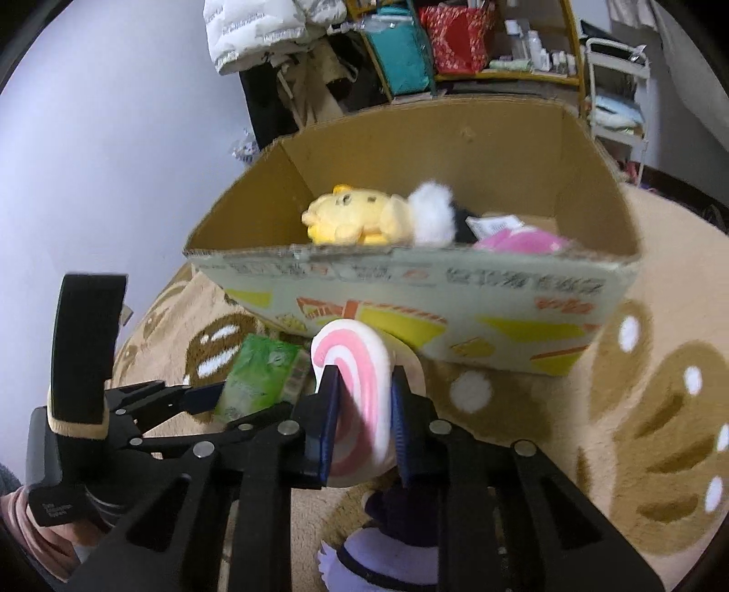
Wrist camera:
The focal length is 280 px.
pink swirl (x, y): (363,376)
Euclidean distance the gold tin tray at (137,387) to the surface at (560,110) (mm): no gold tin tray visible
pixel of the yellow plush toy: (355,214)
the surface at (296,424) observed depth (mm): 77
